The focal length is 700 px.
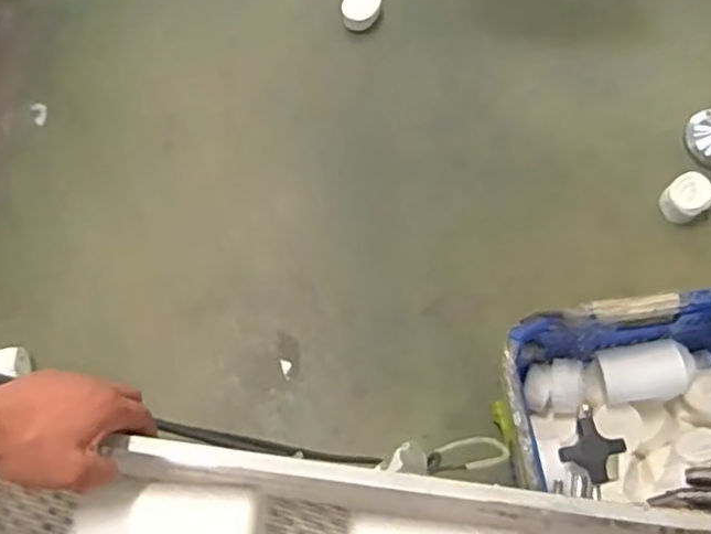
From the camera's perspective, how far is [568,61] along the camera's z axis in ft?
5.497

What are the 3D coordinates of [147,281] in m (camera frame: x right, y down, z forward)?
(-0.453, 0.033, 1.539)

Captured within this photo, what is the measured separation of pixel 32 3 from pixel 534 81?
127.1 cm

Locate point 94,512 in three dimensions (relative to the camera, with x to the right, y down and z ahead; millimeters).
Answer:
(-190, 179, 515)

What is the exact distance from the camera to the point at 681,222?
151.0 centimetres

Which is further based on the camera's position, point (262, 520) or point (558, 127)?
point (558, 127)

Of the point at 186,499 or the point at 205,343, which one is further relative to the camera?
the point at 205,343

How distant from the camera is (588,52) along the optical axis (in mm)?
1727

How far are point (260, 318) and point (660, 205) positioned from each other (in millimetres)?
906

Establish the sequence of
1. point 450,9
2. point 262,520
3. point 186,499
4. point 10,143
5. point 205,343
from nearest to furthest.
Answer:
point 186,499 < point 262,520 < point 205,343 < point 10,143 < point 450,9

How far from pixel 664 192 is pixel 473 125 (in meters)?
0.456

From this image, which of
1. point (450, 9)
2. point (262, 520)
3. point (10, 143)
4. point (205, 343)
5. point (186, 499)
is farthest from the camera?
point (450, 9)

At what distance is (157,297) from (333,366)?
1.372 ft

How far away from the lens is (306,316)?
1.494m

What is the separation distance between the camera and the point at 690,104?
163.0 centimetres

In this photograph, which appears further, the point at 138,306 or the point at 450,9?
the point at 450,9

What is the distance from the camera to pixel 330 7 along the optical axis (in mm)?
1820

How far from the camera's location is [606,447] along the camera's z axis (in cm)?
48.8

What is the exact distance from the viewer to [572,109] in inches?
62.86

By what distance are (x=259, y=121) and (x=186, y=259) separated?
0.391 metres

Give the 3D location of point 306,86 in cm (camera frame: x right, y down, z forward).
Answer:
(-11.9, -44.8, 174.0)

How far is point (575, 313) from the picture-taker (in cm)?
106.8

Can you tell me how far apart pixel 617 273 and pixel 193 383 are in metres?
0.921
